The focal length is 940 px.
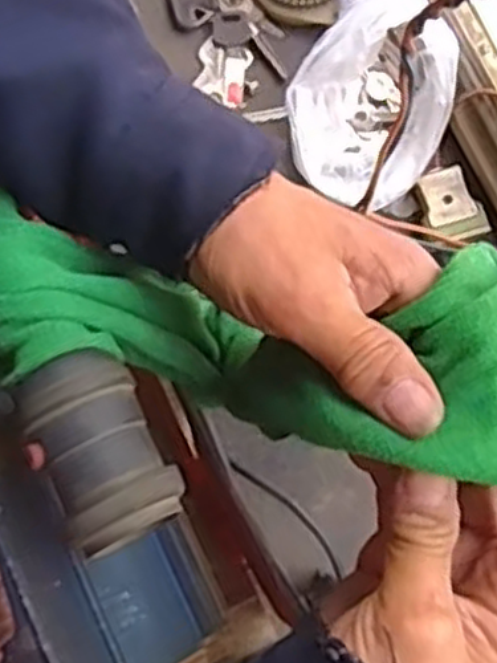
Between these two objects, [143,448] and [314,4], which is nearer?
[143,448]

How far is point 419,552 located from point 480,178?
0.859ft

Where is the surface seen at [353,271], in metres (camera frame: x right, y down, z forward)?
(0.036, -0.021, 0.319)

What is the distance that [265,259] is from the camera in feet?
0.998

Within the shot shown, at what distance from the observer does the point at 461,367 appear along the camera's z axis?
0.313m

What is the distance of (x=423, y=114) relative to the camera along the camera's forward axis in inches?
19.67

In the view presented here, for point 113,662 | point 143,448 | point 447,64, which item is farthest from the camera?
point 447,64

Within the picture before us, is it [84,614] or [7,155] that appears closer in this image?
[7,155]

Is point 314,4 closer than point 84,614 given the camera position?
No

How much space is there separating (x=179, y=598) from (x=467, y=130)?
288 millimetres

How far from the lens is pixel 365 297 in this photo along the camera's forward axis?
1.059 ft

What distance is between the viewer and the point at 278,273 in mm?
302

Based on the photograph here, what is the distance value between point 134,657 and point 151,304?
12.7cm

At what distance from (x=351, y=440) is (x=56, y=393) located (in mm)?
96

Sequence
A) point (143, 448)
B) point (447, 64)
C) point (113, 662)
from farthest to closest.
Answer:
point (447, 64) → point (113, 662) → point (143, 448)

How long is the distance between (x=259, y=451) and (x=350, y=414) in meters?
0.206

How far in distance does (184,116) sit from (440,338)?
11.7 centimetres

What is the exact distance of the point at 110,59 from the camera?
0.315 meters

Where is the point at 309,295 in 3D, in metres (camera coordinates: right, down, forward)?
(0.020, -0.012, 0.301)

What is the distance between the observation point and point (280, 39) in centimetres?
53.9

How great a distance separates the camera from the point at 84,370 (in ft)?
0.991

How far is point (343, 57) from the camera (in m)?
0.495

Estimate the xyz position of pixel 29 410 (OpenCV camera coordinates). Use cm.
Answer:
(-6.7, 2.4, 29.9)
